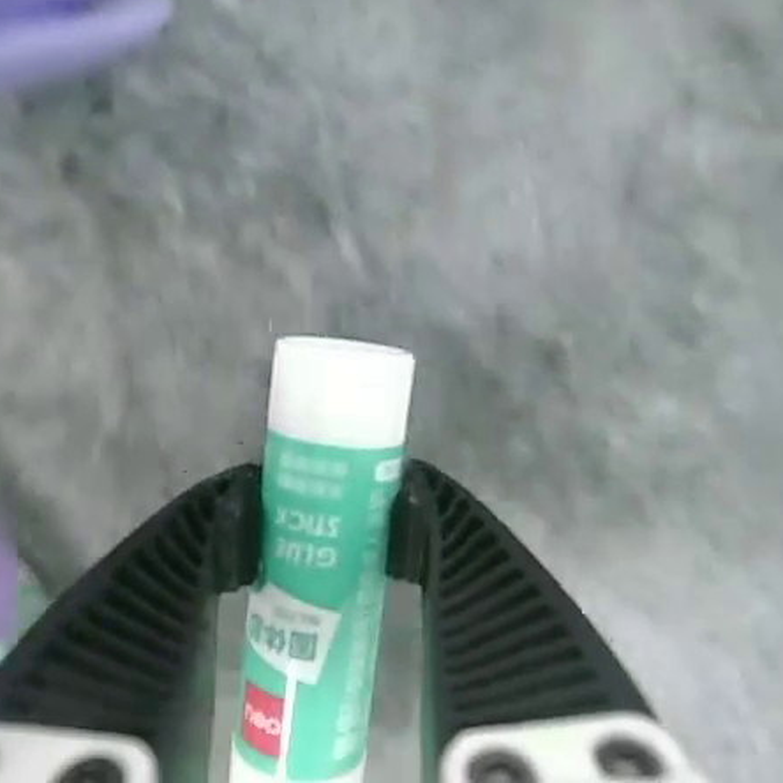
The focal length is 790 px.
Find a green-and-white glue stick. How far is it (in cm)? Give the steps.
Location: (327, 519)
Edges: (260, 557), (386, 571)
Span in the image = √((386 − 260)² + (571 − 557)²) = 127 px
Physical span ≈ 1.9 cm
Distance = focal length × physical span ÷ span in the image = 790 × 1.9 ÷ 127 = 11.8 cm
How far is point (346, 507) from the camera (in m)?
0.117
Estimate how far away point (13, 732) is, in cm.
7.6
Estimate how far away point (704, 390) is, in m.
0.132
